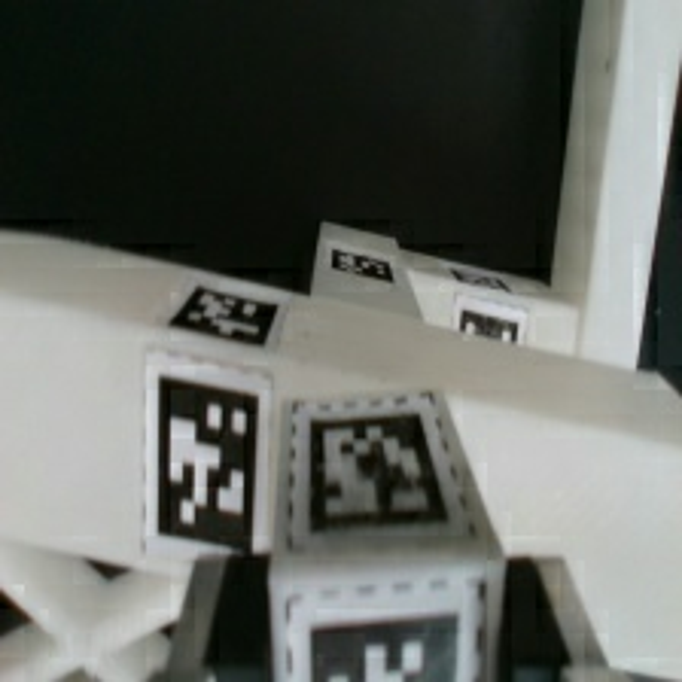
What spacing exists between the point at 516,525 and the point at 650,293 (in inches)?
4.81

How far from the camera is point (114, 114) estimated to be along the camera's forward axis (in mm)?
184

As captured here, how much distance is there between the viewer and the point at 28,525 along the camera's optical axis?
115 millimetres

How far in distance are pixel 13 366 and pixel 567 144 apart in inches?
7.16

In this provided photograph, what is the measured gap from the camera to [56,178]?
187 millimetres

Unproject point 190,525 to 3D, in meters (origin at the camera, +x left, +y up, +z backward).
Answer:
(0.036, -0.025, -0.113)

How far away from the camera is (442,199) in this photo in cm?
19.0

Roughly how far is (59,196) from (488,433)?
17.0 centimetres

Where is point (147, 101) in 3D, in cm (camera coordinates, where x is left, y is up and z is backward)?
(7.5, 5.0, -18.3)

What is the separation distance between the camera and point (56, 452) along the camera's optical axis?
0.11m

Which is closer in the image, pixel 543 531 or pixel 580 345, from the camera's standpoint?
pixel 543 531

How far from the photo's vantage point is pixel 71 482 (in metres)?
0.11

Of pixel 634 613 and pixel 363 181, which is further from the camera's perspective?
pixel 363 181

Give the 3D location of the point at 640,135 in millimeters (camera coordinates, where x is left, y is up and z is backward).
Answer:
(-96, 37, -157)

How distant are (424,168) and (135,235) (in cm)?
11.5

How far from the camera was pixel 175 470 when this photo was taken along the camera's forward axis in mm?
111

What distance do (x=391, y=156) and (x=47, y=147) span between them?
13.3 cm

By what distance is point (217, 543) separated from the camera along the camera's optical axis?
0.11 meters

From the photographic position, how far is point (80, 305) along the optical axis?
0.11 metres
